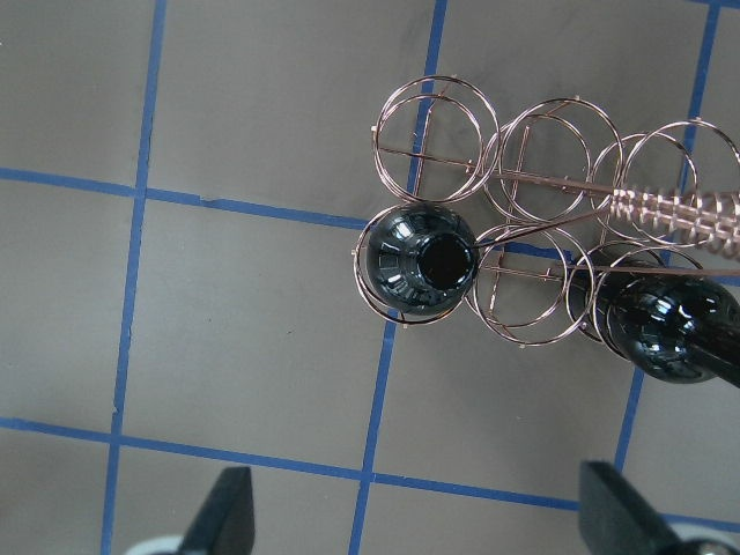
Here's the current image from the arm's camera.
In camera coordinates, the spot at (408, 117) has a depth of 478 mm.
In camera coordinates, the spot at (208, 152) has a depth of 482 mm.
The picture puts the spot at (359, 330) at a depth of 502 mm.
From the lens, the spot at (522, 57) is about 471 mm away.
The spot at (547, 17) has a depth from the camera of 466 mm.
